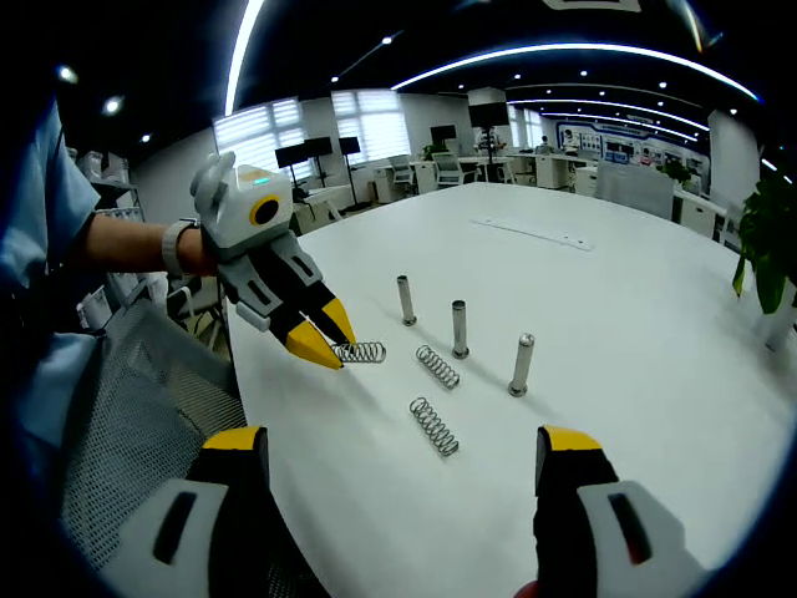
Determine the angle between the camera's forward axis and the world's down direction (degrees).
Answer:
59
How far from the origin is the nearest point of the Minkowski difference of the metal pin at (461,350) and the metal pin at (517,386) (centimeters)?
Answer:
5.7
